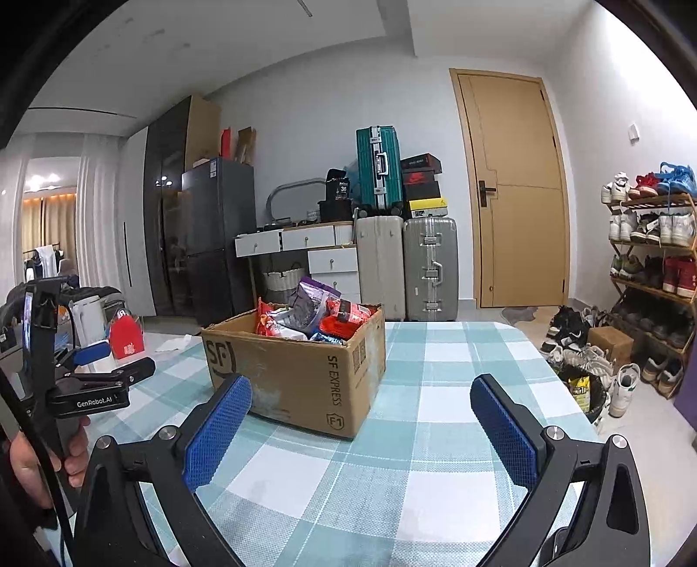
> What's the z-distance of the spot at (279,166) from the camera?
Approx. 2.18 metres.
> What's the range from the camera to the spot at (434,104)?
Approx. 1.79 metres.
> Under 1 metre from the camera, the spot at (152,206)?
No.
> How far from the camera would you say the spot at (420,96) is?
Approx. 1.79 metres.
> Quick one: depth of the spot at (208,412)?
Approx. 0.07 metres.
